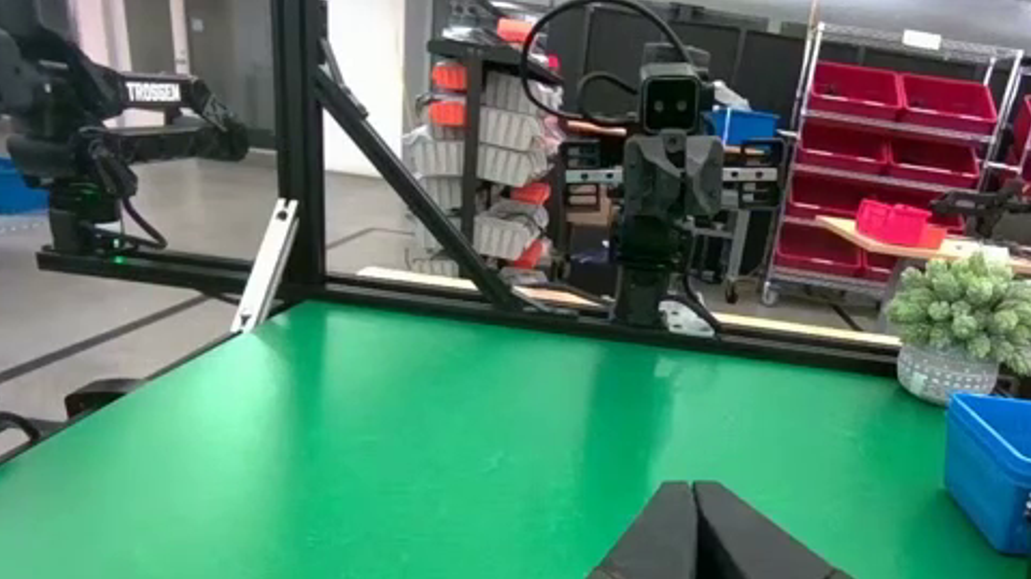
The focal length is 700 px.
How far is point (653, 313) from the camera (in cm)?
74.1
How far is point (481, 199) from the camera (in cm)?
283.7
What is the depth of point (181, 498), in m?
0.378
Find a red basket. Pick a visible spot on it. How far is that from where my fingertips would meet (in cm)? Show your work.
Where the fingertips would meet: at (686, 511), depth ≈ 10.9 cm
Red basket: at (855, 91), depth ≈ 392.6 cm
Ahead = object depth − fingertip depth = 392.6 − 10.9 = 381.7 cm
Right of the fingertips ≈ 132.2 cm
Down from the fingertips ≈ -171.4 cm
Total distance = √(ahead² + right² + down²) = √(381.7² + 132.2² + (-171.4)²) = 438.8 cm
